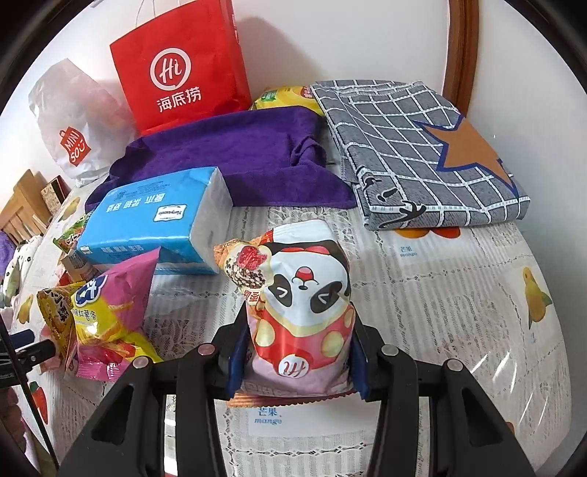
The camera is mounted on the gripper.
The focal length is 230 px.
Input: Let me know the depth of the panda-print snack bag. A rough figure will do. Say it as you would aloud. Write "NOT_FOUND" for anything that's not in the picture.
Output: Eight centimetres
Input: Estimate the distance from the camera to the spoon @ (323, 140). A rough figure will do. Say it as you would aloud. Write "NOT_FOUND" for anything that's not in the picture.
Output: NOT_FOUND
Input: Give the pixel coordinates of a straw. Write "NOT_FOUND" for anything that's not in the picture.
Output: NOT_FOUND
Input: Along the viewing direction, how far away is the folded grey checked cloth @ (422, 147)? A rough figure will do. Say it as you would aloud. Write "NOT_FOUND" for anything that's not in the picture.
Output: Twenty-five centimetres
